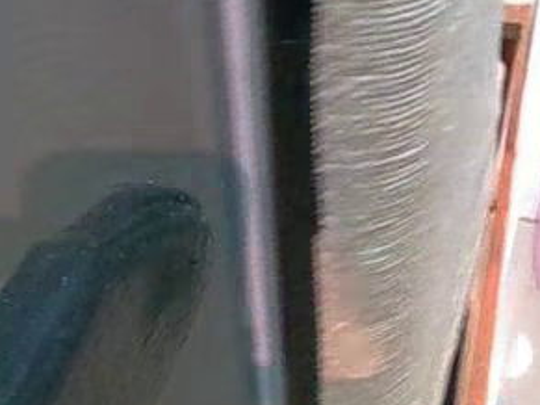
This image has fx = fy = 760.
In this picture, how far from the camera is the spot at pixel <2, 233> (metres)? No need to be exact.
0.21 metres
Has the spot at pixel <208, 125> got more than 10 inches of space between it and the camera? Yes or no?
No
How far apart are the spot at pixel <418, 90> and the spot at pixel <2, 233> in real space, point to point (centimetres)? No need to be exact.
12 centimetres
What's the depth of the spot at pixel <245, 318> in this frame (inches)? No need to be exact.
8 inches
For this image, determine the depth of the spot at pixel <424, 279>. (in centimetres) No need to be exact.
19 centimetres
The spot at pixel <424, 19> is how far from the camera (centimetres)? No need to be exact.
15 centimetres
